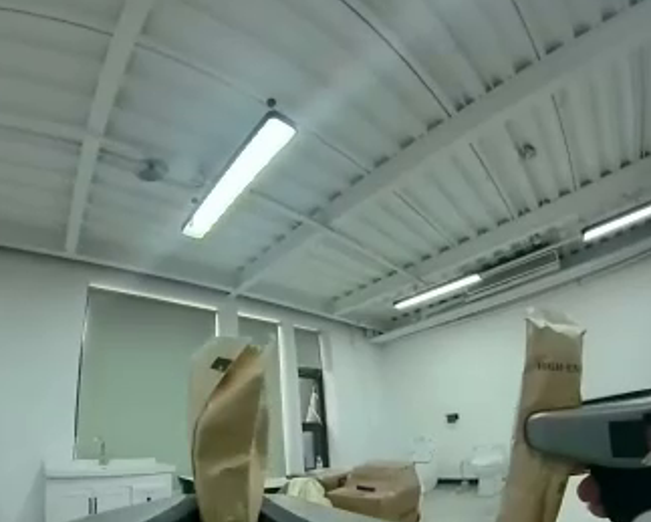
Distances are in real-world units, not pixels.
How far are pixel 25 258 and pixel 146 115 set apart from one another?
189.0 centimetres

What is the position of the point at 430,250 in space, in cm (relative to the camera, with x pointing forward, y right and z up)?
(376.0, 123.2, 14.2)

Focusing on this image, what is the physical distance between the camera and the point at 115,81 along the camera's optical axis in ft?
4.148

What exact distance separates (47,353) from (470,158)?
392.2 centimetres

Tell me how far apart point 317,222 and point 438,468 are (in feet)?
13.921

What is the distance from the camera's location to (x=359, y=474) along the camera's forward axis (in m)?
2.624

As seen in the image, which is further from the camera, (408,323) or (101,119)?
(408,323)

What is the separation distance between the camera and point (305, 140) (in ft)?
7.064

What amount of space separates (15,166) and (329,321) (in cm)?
452.0

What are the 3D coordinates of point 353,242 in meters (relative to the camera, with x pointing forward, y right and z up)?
(3.107, 0.274, 0.178)

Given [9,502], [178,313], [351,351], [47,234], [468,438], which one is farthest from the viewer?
[351,351]

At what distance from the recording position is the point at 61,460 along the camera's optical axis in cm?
149.3

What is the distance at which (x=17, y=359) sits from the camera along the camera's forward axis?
159.4 centimetres

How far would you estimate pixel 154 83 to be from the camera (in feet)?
4.946

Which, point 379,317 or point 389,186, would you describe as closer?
point 389,186

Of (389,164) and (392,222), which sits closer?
(389,164)

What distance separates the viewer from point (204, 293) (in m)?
3.445

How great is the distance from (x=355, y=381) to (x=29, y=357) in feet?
15.002

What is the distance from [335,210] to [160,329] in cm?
212.6

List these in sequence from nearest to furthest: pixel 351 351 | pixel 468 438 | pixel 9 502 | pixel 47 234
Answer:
1. pixel 9 502
2. pixel 47 234
3. pixel 468 438
4. pixel 351 351

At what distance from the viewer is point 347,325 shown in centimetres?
534.5

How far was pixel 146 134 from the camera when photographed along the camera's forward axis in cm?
175.5

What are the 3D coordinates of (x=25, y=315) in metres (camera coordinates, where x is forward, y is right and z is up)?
(1.806, -2.572, -0.322)
